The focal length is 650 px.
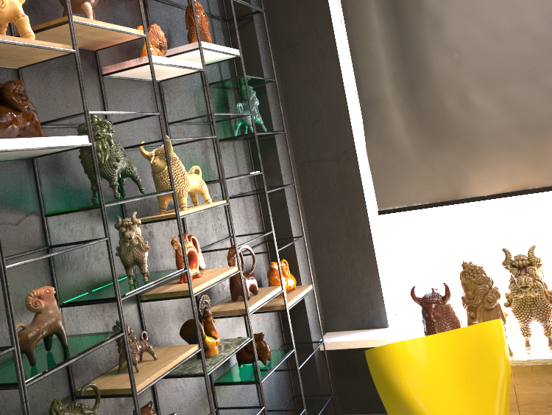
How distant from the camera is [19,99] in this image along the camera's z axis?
2.07m

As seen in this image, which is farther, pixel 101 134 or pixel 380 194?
pixel 380 194

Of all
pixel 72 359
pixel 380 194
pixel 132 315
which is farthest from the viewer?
pixel 380 194

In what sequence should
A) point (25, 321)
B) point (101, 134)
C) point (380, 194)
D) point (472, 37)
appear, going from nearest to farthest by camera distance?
1. point (25, 321)
2. point (101, 134)
3. point (472, 37)
4. point (380, 194)

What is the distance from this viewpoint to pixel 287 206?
4.23m

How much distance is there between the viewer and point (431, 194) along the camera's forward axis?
4184 millimetres

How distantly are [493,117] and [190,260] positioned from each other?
2.09 metres

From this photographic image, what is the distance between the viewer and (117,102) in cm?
293

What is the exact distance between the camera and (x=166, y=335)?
3.07 metres

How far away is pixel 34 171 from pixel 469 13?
2.81 meters

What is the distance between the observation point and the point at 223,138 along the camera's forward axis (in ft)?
12.8

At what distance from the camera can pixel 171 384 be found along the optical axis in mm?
3063

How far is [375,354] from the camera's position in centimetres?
298

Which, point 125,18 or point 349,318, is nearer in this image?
point 125,18

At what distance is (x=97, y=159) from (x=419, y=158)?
236 cm

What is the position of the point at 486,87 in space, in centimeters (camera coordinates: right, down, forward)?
(130, -74, 396)

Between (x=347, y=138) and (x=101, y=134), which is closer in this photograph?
(x=101, y=134)

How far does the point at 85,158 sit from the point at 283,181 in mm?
1920

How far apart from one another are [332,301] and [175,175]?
1.96 metres

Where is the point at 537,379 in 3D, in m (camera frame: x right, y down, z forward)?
(1.36, 0.89, 3.51)

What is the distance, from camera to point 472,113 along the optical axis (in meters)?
4.00

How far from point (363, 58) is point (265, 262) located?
147 cm

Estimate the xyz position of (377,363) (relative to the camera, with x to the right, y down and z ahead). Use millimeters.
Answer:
(451, 686, 2973)
